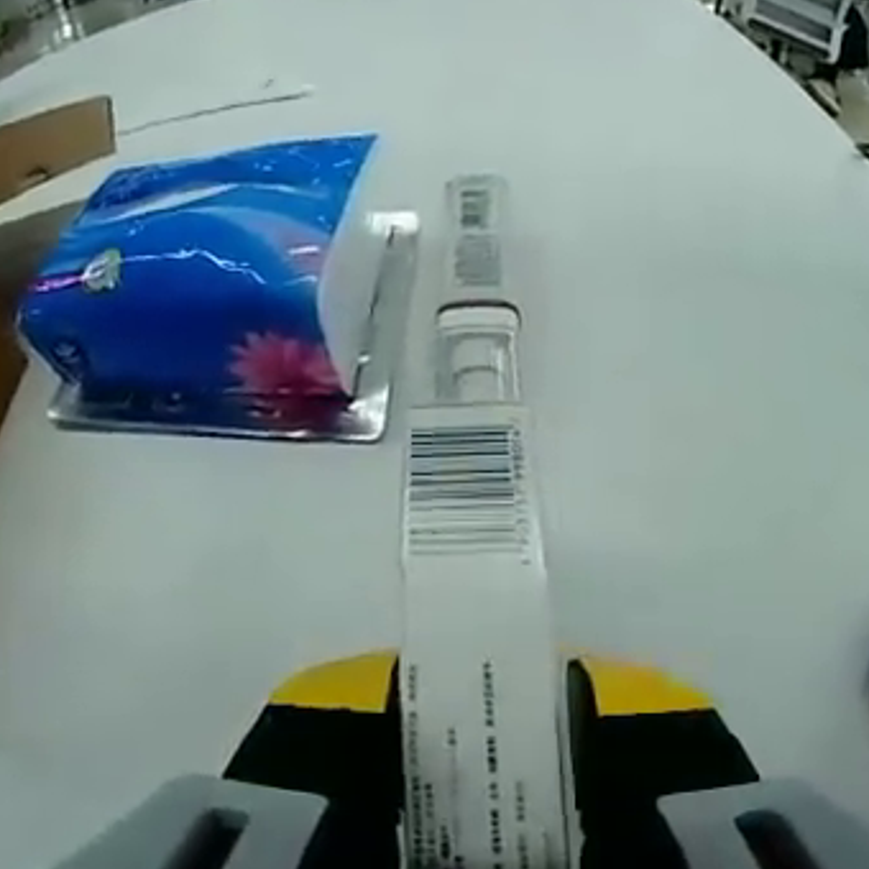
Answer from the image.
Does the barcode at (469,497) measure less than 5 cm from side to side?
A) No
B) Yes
B

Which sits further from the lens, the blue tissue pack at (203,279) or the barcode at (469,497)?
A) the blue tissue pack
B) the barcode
A

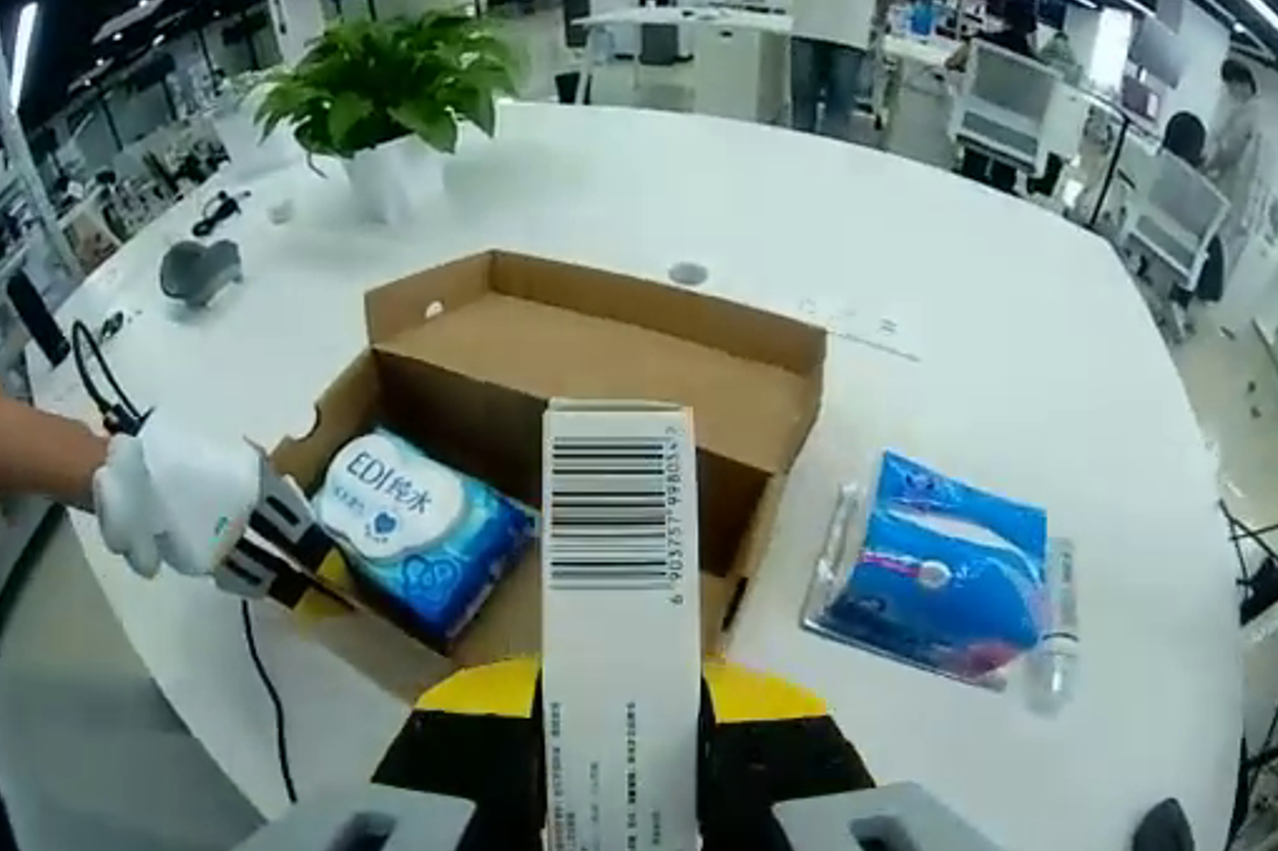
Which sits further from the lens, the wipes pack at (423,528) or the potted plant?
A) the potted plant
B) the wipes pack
A

